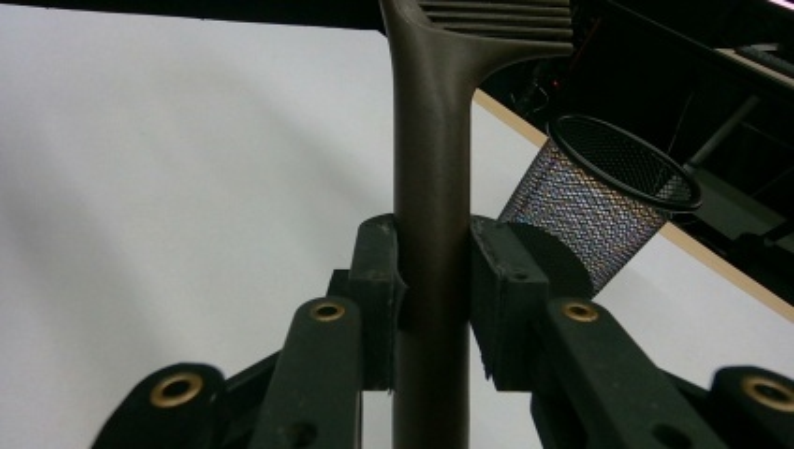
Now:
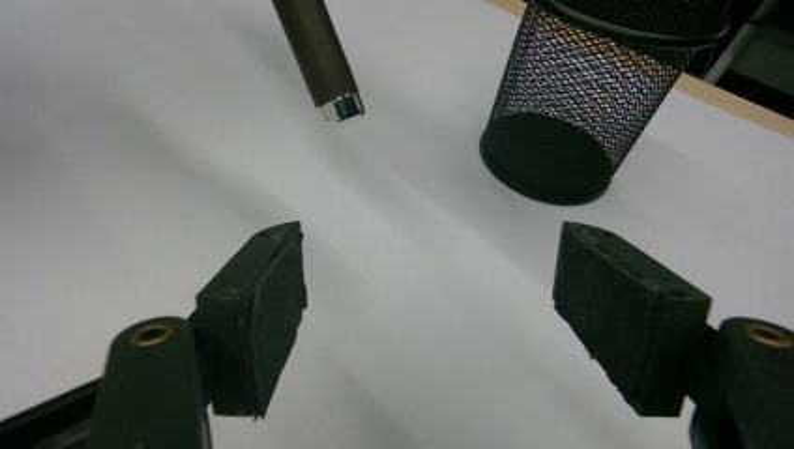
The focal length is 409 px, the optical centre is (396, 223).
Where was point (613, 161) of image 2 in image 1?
[594, 281]
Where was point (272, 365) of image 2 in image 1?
on the gripper
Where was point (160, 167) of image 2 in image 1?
[182, 217]
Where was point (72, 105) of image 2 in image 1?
[101, 140]
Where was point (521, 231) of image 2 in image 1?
hidden
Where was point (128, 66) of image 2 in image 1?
[159, 111]
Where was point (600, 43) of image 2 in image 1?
[599, 184]
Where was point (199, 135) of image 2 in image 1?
[222, 191]
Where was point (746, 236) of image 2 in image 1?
[698, 362]
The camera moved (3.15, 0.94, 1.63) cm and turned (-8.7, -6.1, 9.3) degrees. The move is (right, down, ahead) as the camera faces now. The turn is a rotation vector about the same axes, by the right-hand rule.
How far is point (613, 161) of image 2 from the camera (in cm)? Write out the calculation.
In image 1: (594, 281)
Lens distortion: small
With the camera's turn undone = (594, 281) rotated by (8.7, 6.1, -9.3) degrees = (652, 182)
Disparity in x = 652 - 613 = 39 px
Pixels from centre = 652 - 396 = 256 px
Depth = (focal length · move right - pixels from centre · move ahead) / disparity = (409 · 3.15 - 256 · 1.63) / 39 = (1288.35 - 417.28) / 39 = 871.07 / 39 = 22.3 cm
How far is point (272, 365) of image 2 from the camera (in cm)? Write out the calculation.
In image 1: it moves with the camera, so can't triangulate
Estimated depth ≈ 7.6 cm
